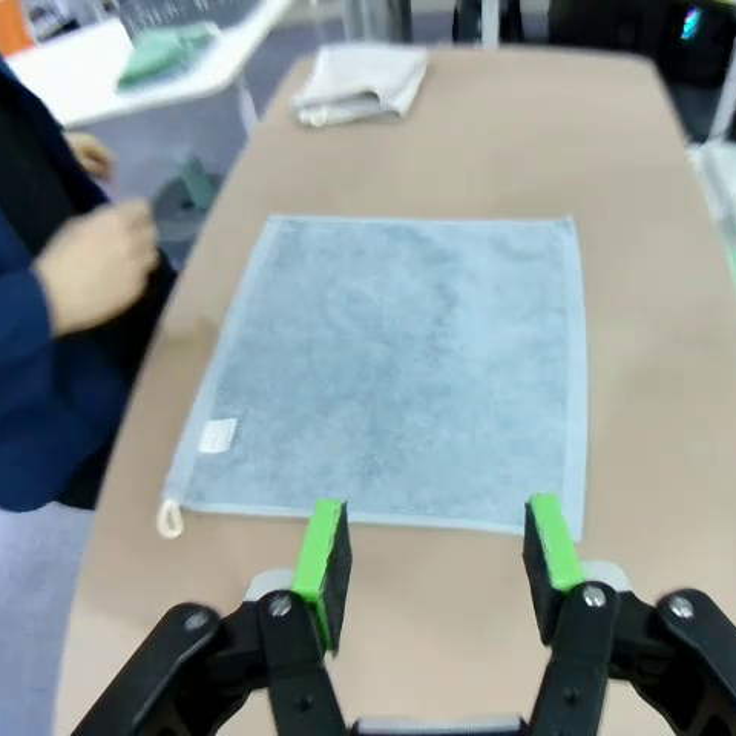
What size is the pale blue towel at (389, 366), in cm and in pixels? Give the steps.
Actual size ≈ 34.8 cm
Edges: (214, 354), (586, 381)
Size in pixels = √((586 - 214)² + (381 - 354)²) = 373 px
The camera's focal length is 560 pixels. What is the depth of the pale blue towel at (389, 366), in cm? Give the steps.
Distance = focal length · actual size / size in pixels = 560 · 34.8 / 373 = 52.2 cm
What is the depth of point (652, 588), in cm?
37.6
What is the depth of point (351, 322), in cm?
51.9
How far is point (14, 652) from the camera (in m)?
1.133
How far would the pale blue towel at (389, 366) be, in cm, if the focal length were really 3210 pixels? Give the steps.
Distance = focal length · actual size / size in pixels = 3210 · 34.8 / 373 = 299.5 cm
